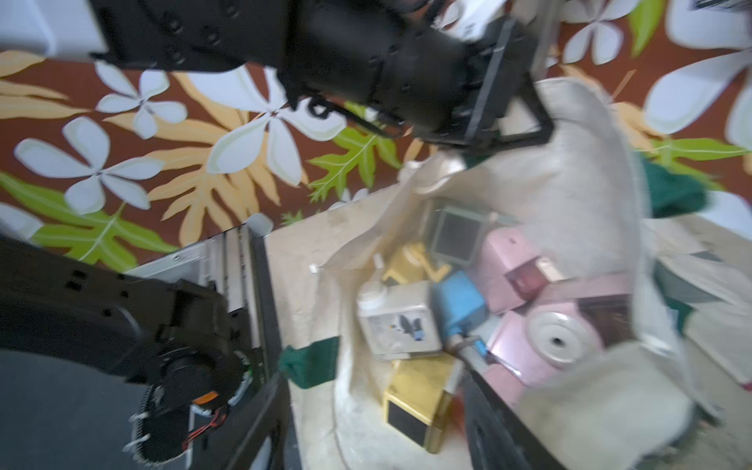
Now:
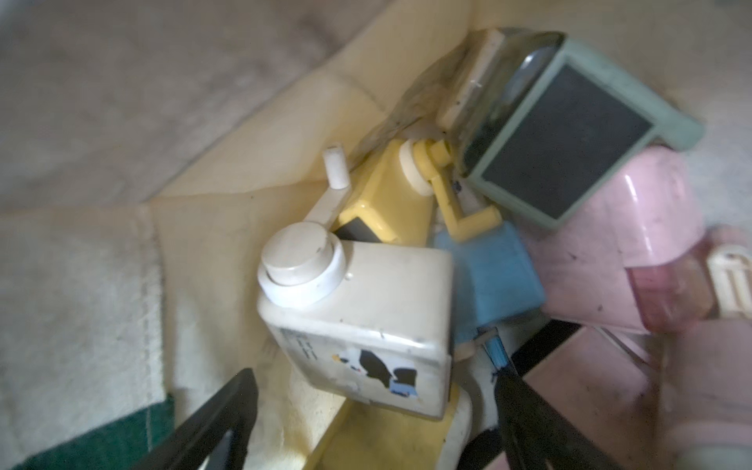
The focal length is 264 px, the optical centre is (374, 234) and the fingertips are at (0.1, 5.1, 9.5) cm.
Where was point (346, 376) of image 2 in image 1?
[396, 338]
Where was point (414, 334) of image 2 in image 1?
[415, 303]
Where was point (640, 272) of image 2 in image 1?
[508, 274]
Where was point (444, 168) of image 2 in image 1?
[424, 253]
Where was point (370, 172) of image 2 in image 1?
[392, 259]
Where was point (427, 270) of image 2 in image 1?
[418, 288]
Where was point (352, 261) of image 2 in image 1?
[390, 292]
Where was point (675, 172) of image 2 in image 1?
[511, 235]
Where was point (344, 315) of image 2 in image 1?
[392, 307]
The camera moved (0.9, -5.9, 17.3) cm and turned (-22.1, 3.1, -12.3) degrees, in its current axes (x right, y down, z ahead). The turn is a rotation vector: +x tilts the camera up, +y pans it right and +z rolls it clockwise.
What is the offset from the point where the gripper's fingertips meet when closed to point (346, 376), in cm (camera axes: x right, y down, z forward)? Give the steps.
Match in image 1: (396, 338)
Lens distortion: small
Without the rotation = (396, 338) rotated by (22.1, -3.1, 12.3) degrees = (370, 232)
Parallax in y = 232 - 376 = -144 px
Pixels from centre = 232 - 234 = -2 px
Depth = (focal length · move down - pixels from centre · move ahead) / parallax = (264 · (-5.9) - (-2) · 17.3) / (-144) = (-1557.6 - (-34.6)) / (-144) = -1523 / (-144) = 10.6 cm
Right of the camera ≈ -1.1 cm
Down from the camera ≈ 5.3 cm
From the fingertips = (right, down, depth) - fingertips = (-1.1, 5.3, 10.6) - (0.1, 5.1, 9.5) = (-1.2, 0.2, 1.1) cm
Between the fingers? maybe
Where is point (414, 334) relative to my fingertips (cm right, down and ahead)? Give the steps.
Match in image 1: (415, 303)
Lens distortion: small
Without the rotation = (415, 303) rotated by (22.1, -3.1, 12.3) degrees = (395, 205)
Parallax in y = 205 - 334 = -129 px
Pixels from centre = 205 - 234 = -29 px
Depth = (focal length · move down - pixels from centre · move ahead) / parallax = (264 · (-5.9) - (-29) · 17.3) / (-129) = (-1557.6 - (-501.7)) / (-129) = -1055.9 / (-129) = 8.2 cm
Right of the camera ≈ 1.2 cm
Down from the camera ≈ 2.9 cm
From the fingertips = (right, down, depth) - fingertips = (1.2, 2.9, 8.2) - (0.1, 5.1, 9.5) = (1.1, -2.2, -1.3) cm
Between the fingers? no
